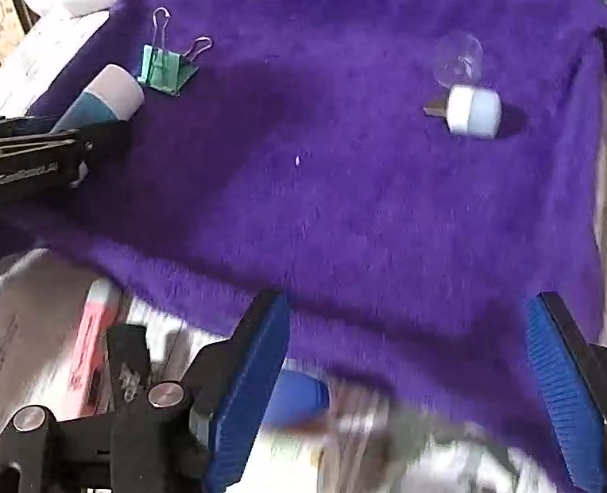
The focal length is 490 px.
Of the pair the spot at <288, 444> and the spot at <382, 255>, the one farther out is the spot at <382, 255>.
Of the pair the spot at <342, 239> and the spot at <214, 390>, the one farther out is the spot at <342, 239>.
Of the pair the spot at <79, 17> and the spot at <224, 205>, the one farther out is the spot at <79, 17>.
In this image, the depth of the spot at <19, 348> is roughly 10 inches.
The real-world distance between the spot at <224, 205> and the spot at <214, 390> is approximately 7 inches.
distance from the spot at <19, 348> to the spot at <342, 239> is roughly 8 inches
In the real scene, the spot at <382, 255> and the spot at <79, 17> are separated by 16 inches, point to point.
